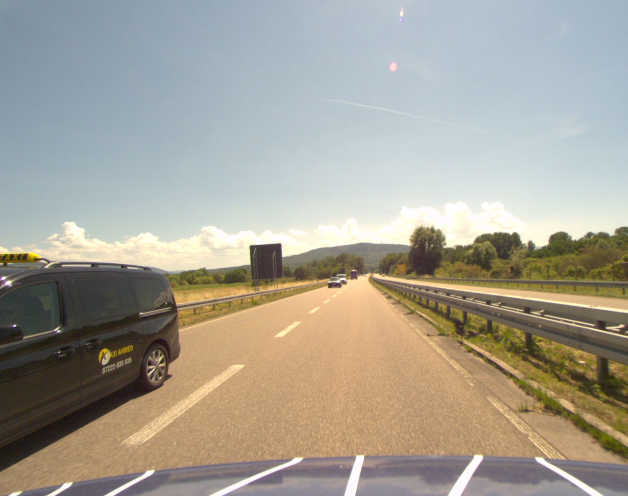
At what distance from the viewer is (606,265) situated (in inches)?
1460

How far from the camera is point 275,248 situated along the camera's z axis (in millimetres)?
36508

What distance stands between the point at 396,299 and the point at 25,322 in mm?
18523

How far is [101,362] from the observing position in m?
4.22

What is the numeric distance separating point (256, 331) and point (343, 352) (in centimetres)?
457

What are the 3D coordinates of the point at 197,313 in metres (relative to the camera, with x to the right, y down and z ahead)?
(-5.80, 3.41, 18.68)

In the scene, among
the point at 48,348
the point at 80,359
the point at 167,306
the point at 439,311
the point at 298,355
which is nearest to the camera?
the point at 48,348

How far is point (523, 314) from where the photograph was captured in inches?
230

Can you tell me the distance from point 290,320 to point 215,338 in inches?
150

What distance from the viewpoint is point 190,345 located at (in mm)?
9484

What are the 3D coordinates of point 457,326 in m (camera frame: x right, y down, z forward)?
(4.28, 2.32, 9.72)

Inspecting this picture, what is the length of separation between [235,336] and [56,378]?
7.05 meters

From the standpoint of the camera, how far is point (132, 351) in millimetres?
4898

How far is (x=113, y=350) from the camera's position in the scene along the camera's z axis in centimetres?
454

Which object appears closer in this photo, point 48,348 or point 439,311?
point 48,348

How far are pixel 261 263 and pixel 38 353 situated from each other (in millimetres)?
33281

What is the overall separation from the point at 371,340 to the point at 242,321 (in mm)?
7062

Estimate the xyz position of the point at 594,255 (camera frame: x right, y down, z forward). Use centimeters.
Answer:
(3743, 82, 4195)

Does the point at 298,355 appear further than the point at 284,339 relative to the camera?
No

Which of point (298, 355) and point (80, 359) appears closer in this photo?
point (80, 359)

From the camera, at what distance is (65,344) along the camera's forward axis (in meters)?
3.89

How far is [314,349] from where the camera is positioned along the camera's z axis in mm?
8026

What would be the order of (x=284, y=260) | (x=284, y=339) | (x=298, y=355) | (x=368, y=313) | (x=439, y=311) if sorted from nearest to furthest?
1. (x=298, y=355)
2. (x=284, y=339)
3. (x=439, y=311)
4. (x=368, y=313)
5. (x=284, y=260)
